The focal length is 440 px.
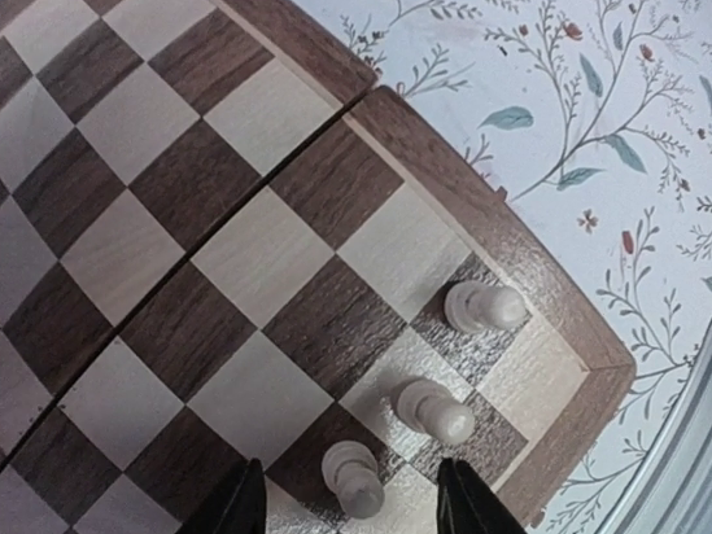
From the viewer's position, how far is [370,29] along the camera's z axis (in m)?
0.162

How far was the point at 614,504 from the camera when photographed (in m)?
0.163

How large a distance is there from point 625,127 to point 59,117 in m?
0.238

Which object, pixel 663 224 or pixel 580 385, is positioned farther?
pixel 663 224

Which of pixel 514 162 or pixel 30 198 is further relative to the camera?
pixel 514 162

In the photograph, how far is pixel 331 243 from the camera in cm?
12.6

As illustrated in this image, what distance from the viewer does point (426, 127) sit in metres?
0.134

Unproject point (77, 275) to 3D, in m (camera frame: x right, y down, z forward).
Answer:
(-0.081, 0.003, 0.111)

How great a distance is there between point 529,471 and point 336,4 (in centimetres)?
19.2

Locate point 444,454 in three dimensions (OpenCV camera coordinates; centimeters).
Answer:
(2.7, 5.8, 12.6)

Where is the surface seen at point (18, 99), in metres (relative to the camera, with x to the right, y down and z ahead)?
(-0.114, -0.056, 0.112)

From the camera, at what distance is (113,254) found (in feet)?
0.374

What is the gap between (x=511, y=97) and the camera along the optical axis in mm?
171

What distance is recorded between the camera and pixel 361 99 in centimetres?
13.4

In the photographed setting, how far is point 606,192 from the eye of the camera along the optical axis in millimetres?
175

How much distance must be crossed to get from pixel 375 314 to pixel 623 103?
0.557ft

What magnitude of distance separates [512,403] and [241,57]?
0.140m

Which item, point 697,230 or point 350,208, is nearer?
point 350,208

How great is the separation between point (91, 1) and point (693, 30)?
0.340 metres

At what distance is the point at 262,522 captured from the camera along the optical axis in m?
0.094

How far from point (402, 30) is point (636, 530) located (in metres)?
0.261
